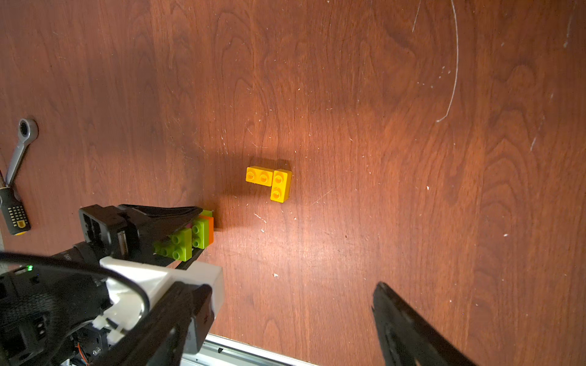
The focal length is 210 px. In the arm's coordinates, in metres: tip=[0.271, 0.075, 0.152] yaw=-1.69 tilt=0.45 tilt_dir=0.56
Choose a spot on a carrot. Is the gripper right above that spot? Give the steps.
Carrot: at (190, 237)
Going straight down, the gripper lands at: (321, 212)
Gap right in the picture ≈ -0.145 m
Gap up in the picture ≈ -0.029 m
Picture right, in the arm's axes = (cos(yaw), sin(yaw)) = (cos(-1.69), sin(-1.69)) = (-0.119, -0.993)
Picture up, in the arm's axes = (-sin(yaw), cos(yaw)) = (0.993, -0.119)
Move = gap right × picture right + gap up × picture up = -0.145 × (-0.119, -0.993) + (-0.029) × (0.993, -0.119) = (-0.012, 0.147) m
Goal = tip + move = (0.271, 0.075) + (-0.012, 0.147) = (0.259, 0.222) m
Length of the move = √((-0.012)² + 0.147²) = 0.147 m
Lined up (within 0.02 m)? 0.147 ≥ 0.02, so no
